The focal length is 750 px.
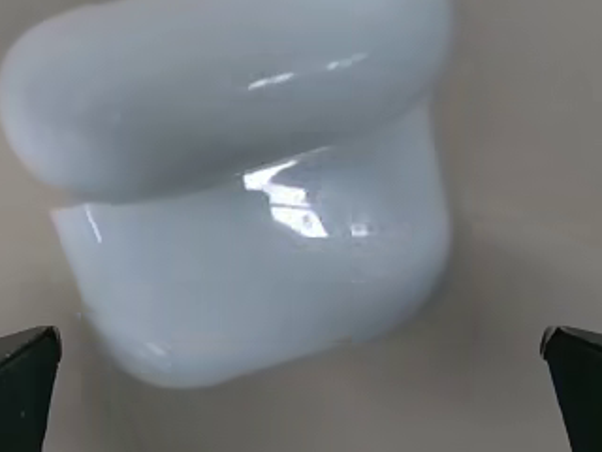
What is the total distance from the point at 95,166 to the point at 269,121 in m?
0.021

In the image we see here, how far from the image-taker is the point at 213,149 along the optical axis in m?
0.087

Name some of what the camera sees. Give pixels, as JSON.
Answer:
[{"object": "white case", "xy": [251, 162]}]

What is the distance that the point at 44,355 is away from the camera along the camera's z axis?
86 millimetres

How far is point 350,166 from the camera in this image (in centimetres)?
9.6

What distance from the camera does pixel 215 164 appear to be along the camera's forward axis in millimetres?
89

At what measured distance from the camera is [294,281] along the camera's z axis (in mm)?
95

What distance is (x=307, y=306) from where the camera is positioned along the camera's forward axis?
0.315 feet

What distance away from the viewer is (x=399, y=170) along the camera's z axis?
3.88 inches

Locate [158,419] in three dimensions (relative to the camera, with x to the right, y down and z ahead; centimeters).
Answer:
(-1.9, 2.6, 9.8)

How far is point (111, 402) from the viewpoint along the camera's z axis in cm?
9.7

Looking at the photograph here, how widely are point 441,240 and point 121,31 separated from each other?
0.050 metres

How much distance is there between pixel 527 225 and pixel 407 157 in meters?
0.022

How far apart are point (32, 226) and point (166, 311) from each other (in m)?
0.021

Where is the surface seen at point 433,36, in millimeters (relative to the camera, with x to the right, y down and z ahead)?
(16, -22, 94)
